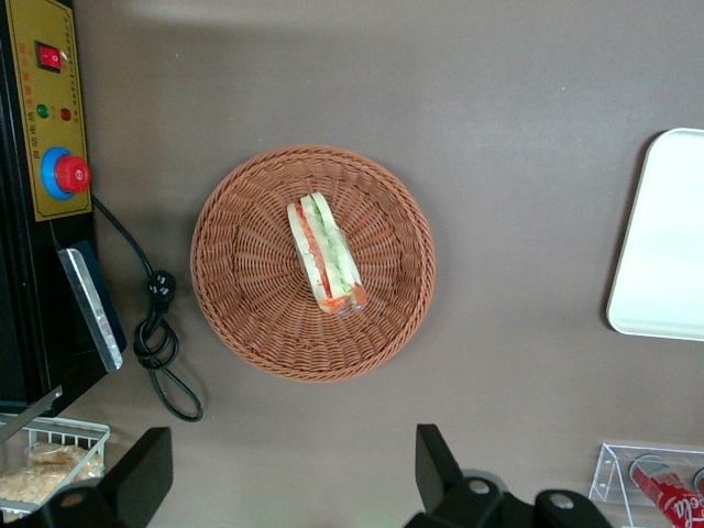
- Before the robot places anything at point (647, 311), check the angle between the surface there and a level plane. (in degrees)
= 0
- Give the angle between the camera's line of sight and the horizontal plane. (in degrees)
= 77
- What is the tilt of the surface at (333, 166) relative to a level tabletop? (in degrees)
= 57
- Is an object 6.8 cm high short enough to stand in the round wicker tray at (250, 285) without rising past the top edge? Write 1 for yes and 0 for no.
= 0
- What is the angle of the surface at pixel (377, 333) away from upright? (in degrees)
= 35
